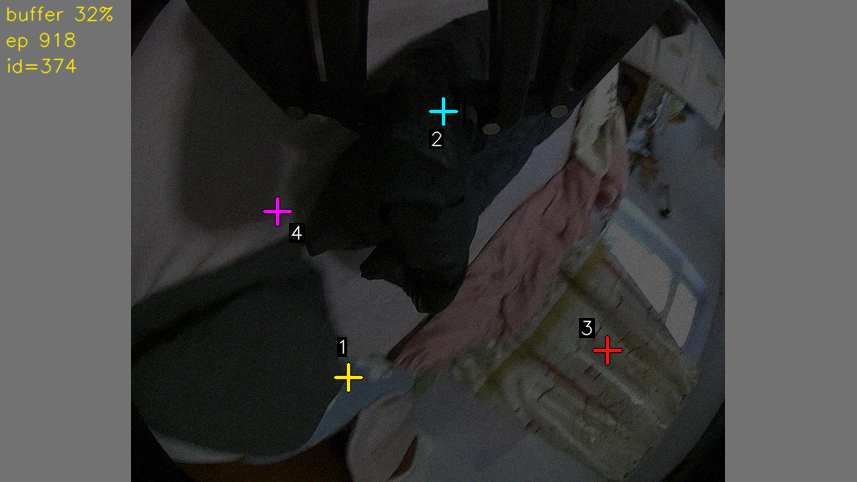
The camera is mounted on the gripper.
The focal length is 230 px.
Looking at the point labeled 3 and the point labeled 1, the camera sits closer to the point labeled 1.
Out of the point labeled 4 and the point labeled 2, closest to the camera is the point labeled 2.
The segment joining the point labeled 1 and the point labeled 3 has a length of 131.5 centimeters.
